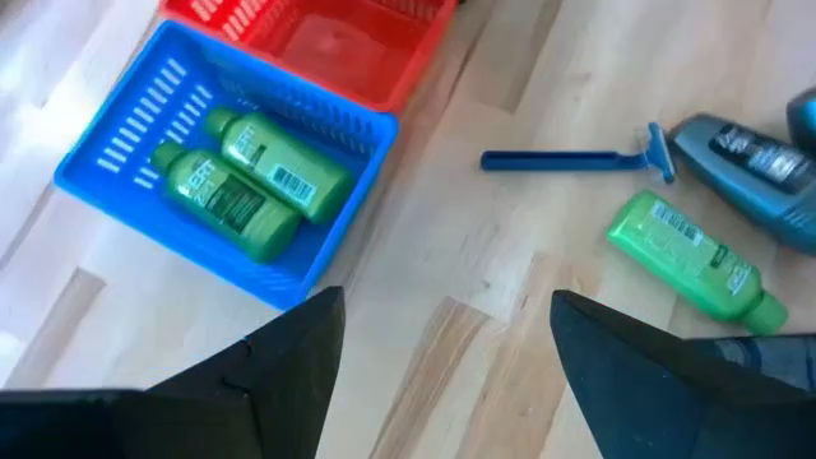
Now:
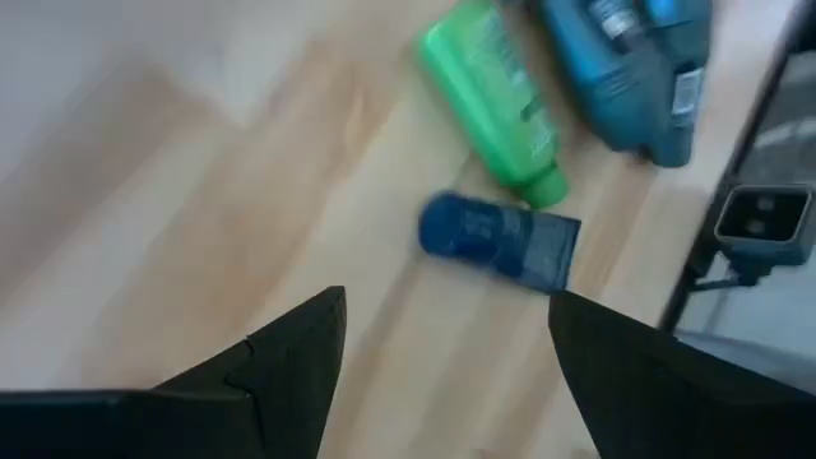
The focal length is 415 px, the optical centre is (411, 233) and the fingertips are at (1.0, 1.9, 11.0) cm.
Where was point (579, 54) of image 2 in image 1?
[754, 199]
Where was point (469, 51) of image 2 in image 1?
[650, 233]
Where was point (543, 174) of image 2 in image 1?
[753, 304]
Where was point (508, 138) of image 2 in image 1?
[704, 284]
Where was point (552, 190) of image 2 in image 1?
[770, 318]
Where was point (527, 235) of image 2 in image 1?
[756, 359]
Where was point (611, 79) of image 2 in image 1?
[792, 213]
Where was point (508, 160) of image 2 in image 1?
[711, 301]
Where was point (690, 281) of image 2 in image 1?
out of view
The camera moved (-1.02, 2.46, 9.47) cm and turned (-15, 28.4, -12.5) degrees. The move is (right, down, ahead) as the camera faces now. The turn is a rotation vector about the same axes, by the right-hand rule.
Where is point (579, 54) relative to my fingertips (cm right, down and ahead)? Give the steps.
Same point in image 1: (754, 199)
Lens distortion: small
With the camera's turn undone = (754, 199) rotated by (15, -28.4, 12.5) degrees = (509, 146)
Parallax in y = 146 - 54 = 92 px
Pixels from centre = 146 - 233 = -87 px
Depth = (focal length * move down - pixels from centre * move ahead) / parallax = (415 * 2.46 - (-87) * 9.47) / 92 = (1020.9 - (-823.89)) / 92 = 1844.79 / 92 = 20.1 cm
Right of the camera = (x - centre x) * depth / focal length = (579 - 411) * 20.1 / 415 = 8.1 cm
Down from the camera = (y - centre y) * depth / focal length = (54 - 233) * 20.1 / 415 = -8.7 cm
From the fingertips = (right, down, depth) - fingertips = (8.1, -8.7, 20.1) - (1.0, 1.9, 11.0) = (7.1, -10.6, 9.1) cm
Would the fingertips close on that exact spot? no
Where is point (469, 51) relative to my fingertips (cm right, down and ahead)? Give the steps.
Same point in image 1: (650, 233)
Lens distortion: small
With the camera's turn undone = (650, 233) rotated by (15, -28.4, 12.5) degrees = (431, 154)
Parallax in y = 154 - 51 = 103 px
Pixels from centre = 154 - 233 = -79 px
Depth = (focal length * move down - pixels from centre * move ahead) / parallax = (415 * 2.46 - (-79) * 9.47) / 103 = (1020.9 - (-748.13)) / 103 = 1769.03 / 103 = 17.2 cm
Right of the camera = (x - centre x) * depth / focal length = (469 - 411) * 17.2 / 415 = 2.4 cm
Down from the camera = (y - centre y) * depth / focal length = (51 - 233) * 17.2 / 415 = -7.5 cm
From the fingertips = (right, down, depth) - fingertips = (2.4, -7.5, 17.2) - (1.0, 1.9, 11.0) = (1.4, -9.4, 6.2) cm
Would the fingertips close on that exact spot? no
